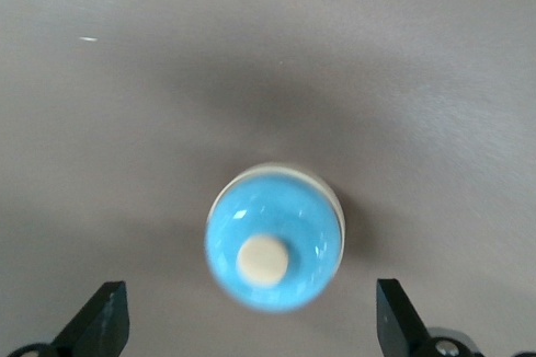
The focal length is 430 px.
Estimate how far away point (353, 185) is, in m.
0.20
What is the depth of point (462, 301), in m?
0.19
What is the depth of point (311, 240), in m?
0.17
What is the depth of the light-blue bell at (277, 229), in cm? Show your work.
True size ≈ 6.3 cm
Edges: (251, 307), (298, 168)
Apparent size = √((298 - 251)² + (307 - 168)²) = 147 px
Depth = focal length × true size / apparent size = 430 × 6.3 / 147 = 18.4 cm
